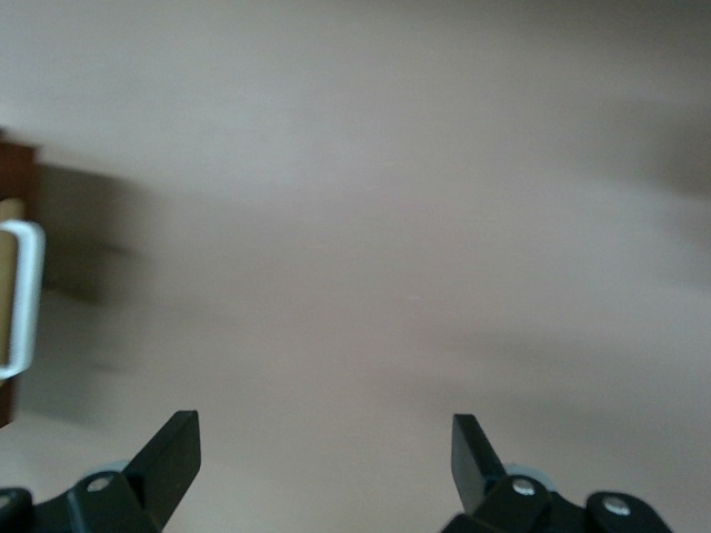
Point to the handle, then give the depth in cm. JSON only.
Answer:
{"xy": [26, 295], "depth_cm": 43.7}

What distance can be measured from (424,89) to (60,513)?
503 mm

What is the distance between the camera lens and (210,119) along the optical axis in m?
0.535

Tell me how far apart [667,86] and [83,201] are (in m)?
0.723

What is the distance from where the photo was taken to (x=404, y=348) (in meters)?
0.541

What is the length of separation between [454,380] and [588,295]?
7.42 inches

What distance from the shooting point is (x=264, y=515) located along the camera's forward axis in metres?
0.594

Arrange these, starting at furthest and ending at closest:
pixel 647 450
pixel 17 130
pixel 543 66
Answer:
pixel 17 130 → pixel 647 450 → pixel 543 66

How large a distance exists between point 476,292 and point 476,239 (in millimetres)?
65

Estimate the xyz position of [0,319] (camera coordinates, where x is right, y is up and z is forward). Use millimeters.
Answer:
(-367, -52, 437)

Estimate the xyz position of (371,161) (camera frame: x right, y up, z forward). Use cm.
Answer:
(1.6, 12.9, 51.8)

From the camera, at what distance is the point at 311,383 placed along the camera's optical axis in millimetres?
562

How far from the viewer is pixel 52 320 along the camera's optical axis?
0.597m

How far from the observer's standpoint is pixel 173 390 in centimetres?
58.7

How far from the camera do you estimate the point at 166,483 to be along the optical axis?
4.83 inches

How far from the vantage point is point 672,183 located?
48.0cm

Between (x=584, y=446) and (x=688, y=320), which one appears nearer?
(x=688, y=320)

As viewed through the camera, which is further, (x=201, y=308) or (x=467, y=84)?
(x=201, y=308)
